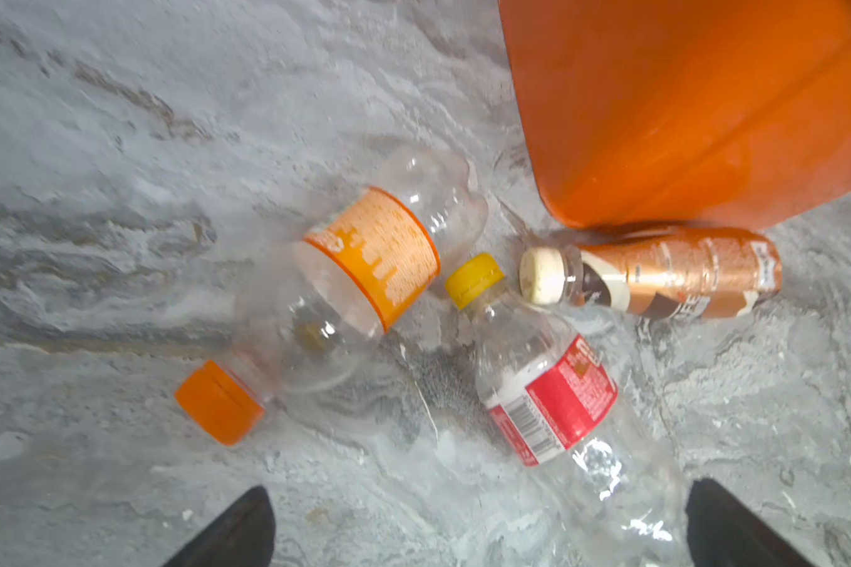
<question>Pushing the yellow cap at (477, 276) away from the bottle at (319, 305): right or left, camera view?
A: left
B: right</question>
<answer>B</answer>
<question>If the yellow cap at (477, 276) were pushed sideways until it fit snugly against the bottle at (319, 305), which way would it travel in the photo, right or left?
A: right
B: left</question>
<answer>B</answer>
